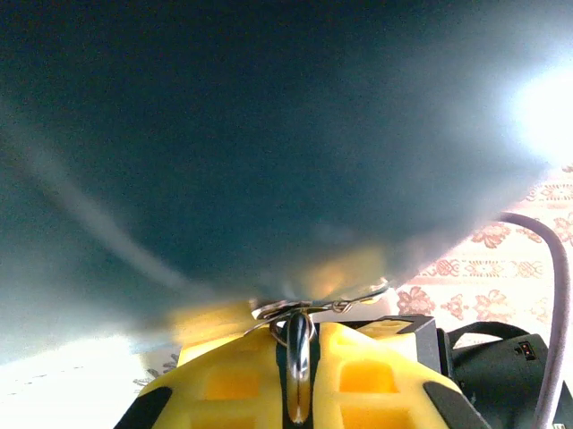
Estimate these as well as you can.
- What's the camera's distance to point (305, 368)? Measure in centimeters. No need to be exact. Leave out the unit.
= 7
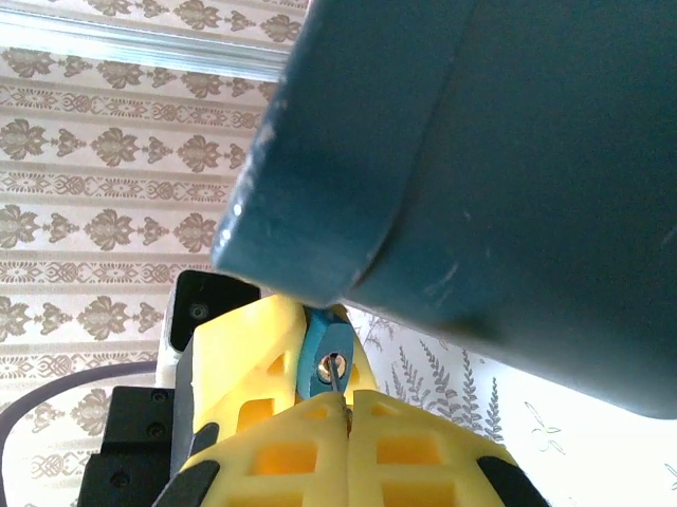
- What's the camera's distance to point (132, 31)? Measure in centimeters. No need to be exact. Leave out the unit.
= 69
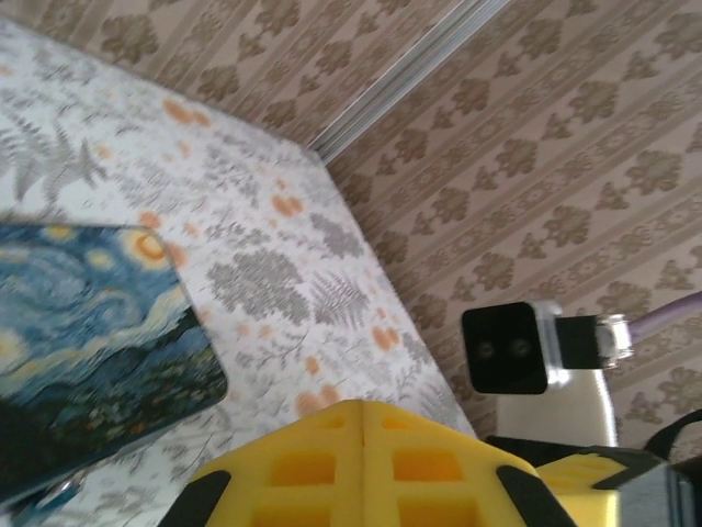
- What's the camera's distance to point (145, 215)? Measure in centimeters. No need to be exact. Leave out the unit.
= 40
